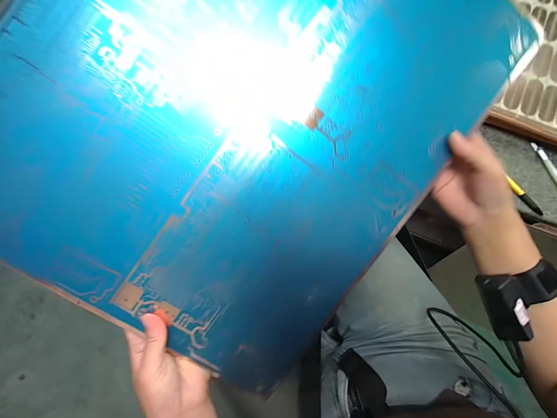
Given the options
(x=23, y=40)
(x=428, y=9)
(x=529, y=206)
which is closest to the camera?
(x=23, y=40)

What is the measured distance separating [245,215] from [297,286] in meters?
0.099

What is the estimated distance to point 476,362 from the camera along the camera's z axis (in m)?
0.414

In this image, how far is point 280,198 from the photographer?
0.293 metres

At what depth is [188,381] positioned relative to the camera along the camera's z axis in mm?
291

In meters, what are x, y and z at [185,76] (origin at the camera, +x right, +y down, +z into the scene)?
(-0.087, -0.125, 0.267)

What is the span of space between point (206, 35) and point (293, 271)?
24.8 cm

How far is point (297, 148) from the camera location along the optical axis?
28.5 cm

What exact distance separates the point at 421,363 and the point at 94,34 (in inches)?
20.67

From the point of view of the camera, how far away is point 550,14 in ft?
1.656

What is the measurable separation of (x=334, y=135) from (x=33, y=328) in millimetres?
1158

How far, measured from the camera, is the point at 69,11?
252 millimetres

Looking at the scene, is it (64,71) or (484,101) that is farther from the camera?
(484,101)

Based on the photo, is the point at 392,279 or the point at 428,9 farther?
the point at 392,279

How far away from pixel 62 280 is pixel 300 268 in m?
0.235

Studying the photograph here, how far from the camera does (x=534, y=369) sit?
0.310m

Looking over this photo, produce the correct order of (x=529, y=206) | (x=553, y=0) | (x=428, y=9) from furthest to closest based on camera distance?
(x=553, y=0)
(x=529, y=206)
(x=428, y=9)

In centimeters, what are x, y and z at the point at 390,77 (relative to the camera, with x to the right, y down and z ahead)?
(11.3, -13.2, 27.8)

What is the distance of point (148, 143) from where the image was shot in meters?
0.272

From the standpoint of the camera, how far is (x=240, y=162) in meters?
0.283

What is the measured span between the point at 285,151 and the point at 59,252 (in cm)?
23.9

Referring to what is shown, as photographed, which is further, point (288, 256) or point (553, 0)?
point (553, 0)

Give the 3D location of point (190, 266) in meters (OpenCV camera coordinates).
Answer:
(-0.089, 0.060, 0.292)
